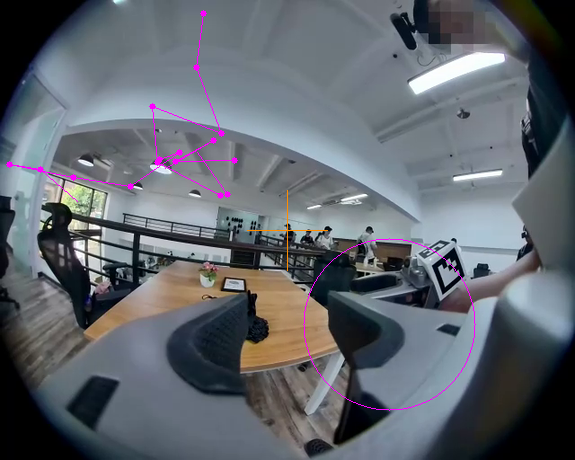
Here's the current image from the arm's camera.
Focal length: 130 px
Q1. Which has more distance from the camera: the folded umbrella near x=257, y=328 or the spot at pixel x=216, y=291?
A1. spot at pixel x=216, y=291

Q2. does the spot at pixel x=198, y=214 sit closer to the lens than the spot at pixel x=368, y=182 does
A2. No

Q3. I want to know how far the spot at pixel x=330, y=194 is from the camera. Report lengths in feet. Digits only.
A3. 17.9

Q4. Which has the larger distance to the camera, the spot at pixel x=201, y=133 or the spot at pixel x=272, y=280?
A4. spot at pixel x=201, y=133

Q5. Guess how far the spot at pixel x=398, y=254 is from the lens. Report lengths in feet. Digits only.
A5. 12.0

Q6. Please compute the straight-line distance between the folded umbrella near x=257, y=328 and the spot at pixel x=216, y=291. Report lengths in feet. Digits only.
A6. 1.4

